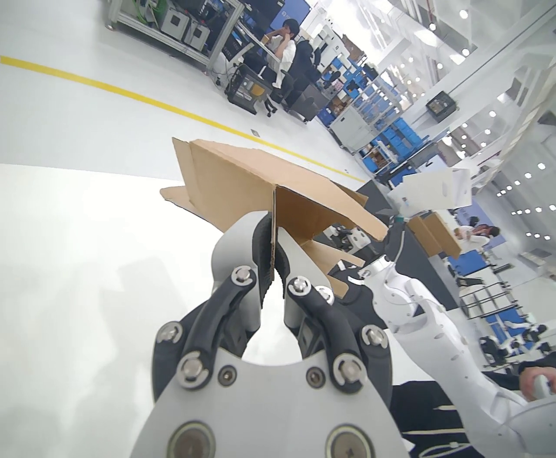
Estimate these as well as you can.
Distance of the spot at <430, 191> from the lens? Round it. 3 feet
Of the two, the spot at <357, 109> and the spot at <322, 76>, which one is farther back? the spot at <357, 109>
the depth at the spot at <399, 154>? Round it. 22 feet
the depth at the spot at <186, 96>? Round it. 7 feet
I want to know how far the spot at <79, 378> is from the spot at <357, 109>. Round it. 23 feet
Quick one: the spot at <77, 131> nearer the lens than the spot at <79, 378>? no
